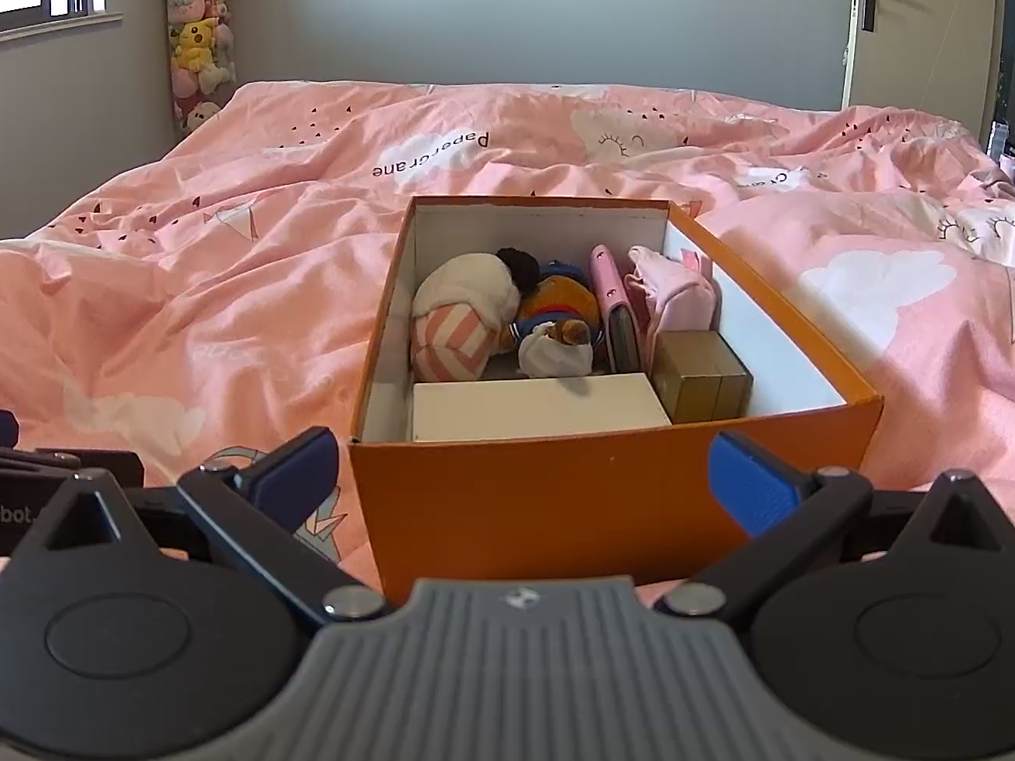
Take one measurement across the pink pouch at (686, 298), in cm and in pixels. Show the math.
Physical span ≈ 5.0 cm
Edge pixels: (644, 307), (716, 292)
Apparent span = √((716 - 644)² + (307 - 292)²) = 74 px
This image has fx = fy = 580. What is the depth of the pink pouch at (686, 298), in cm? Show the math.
Depth = focal length × physical span / apparent span = 580 × 5.0 / 74 = 39.2 cm
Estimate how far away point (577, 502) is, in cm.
20.2
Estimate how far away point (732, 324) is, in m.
0.355
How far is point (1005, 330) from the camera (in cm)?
24.7
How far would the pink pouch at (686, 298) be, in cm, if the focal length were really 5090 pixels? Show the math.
Depth = focal length × physical span / apparent span = 5090 × 5.0 / 74 = 343.9 cm
